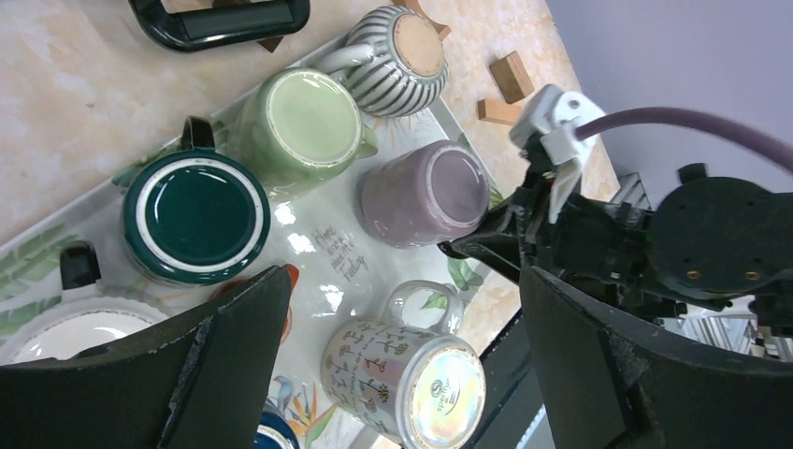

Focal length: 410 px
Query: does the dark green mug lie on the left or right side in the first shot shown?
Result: Left.
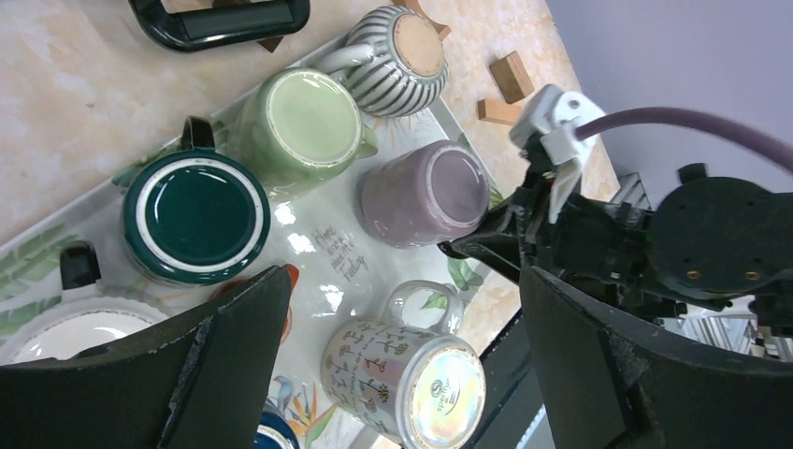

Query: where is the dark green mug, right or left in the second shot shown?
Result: Left.
